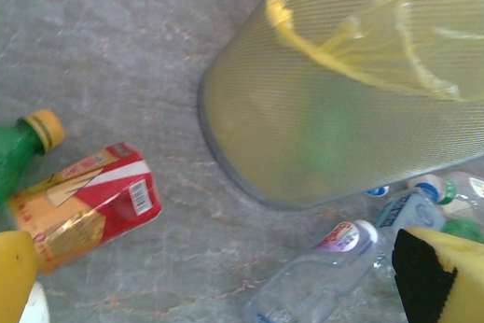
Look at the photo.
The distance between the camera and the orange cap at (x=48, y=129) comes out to 268 mm.
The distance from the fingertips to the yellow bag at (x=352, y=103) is 192 mm.
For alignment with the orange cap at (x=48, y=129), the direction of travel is left.
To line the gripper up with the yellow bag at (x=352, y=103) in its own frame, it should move 97 mm right and 32 mm down.
